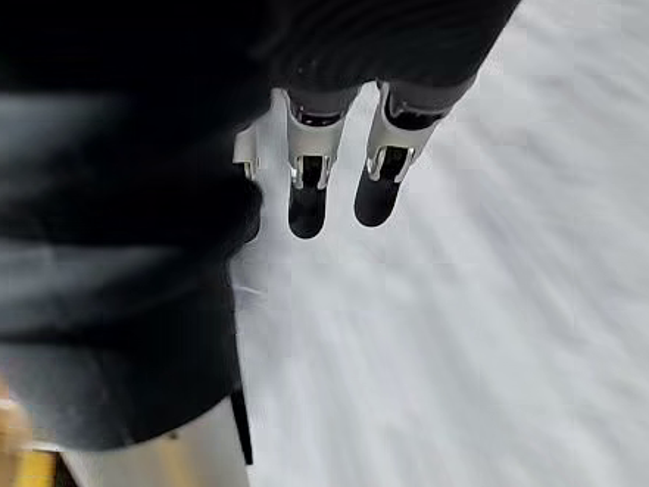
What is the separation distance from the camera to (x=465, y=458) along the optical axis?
2.364 ft

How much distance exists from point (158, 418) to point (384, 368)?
901mm

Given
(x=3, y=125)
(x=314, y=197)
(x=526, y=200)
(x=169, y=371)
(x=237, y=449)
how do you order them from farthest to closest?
(x=526, y=200), (x=314, y=197), (x=237, y=449), (x=169, y=371), (x=3, y=125)

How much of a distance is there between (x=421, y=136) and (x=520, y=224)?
0.688 meters

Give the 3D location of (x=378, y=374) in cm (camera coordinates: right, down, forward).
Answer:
(11.5, 27.6, 92.9)

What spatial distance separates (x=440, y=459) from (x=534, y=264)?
363 millimetres

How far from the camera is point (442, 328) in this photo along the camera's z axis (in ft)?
2.720

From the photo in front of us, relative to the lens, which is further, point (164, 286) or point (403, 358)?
point (403, 358)

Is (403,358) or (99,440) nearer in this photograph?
(99,440)

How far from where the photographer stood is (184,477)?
0.231 ft

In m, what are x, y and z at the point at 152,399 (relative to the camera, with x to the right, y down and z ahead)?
(-0.025, 0.023, 0.062)

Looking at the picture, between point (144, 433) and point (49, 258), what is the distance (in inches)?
1.36

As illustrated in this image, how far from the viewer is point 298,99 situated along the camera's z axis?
0.136 metres

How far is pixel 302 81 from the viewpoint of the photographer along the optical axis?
0.284 ft

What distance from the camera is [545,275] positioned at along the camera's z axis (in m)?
0.713

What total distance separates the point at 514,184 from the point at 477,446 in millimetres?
439

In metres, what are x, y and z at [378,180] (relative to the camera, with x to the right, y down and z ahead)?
(0.020, -0.023, 0.171)

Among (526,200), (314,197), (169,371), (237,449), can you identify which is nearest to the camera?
(169,371)

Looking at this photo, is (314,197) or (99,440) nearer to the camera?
(99,440)

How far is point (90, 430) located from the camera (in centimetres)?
6.3

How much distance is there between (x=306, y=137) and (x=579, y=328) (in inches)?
24.81

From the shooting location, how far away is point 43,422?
6.2cm

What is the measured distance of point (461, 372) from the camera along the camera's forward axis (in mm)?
775
